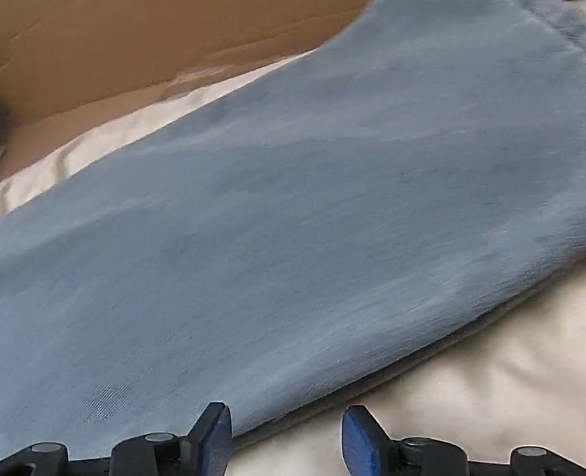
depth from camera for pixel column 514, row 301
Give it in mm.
~152 mm
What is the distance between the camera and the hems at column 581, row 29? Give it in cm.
~18.3 cm
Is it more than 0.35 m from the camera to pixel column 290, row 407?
no
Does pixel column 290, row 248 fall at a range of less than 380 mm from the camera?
yes
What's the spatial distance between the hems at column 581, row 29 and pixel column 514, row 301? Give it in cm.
~12.5 cm
